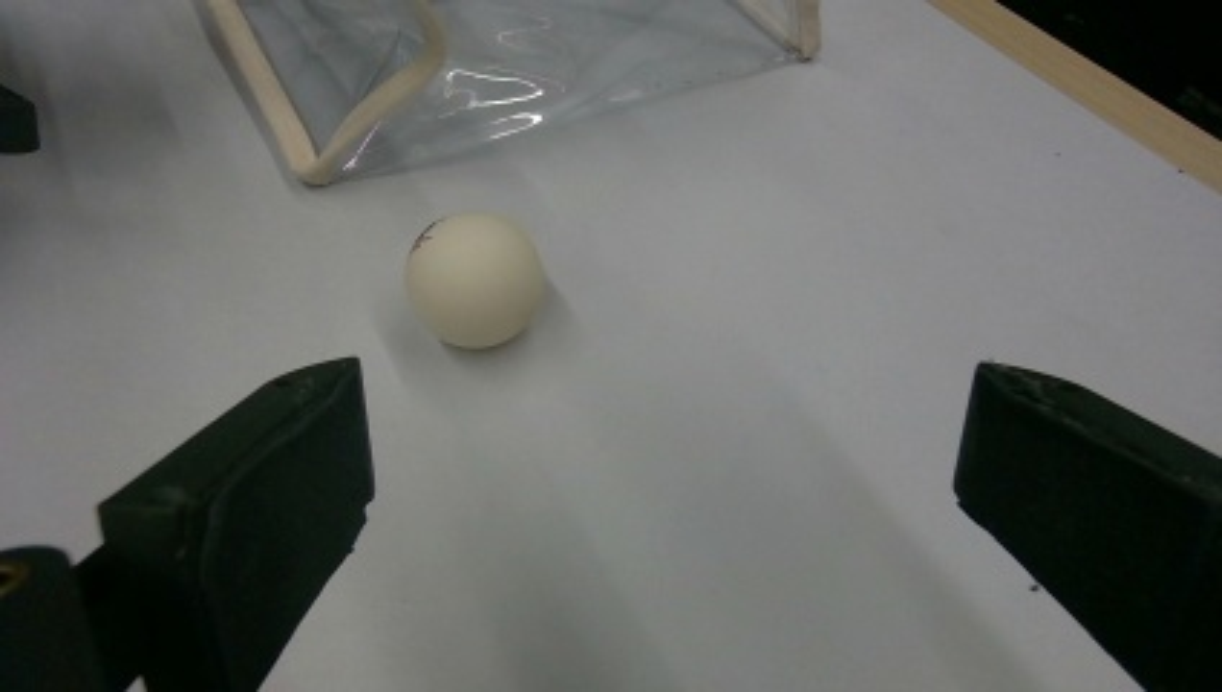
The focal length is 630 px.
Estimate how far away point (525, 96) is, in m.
0.270
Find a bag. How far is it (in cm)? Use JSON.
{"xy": [393, 82], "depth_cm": 21.0}
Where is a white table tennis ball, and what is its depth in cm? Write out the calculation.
Location: (474, 278)
Edges: (407, 281), (543, 281)
Span in pixels = 543 − 407 = 136 px
Physical span ≈ 3.7 cm
Depth = focal length × physical span ÷ span in pixels = 630 × 3.7 ÷ 136 = 17.1 cm
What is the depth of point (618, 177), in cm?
24.6
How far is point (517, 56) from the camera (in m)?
0.287
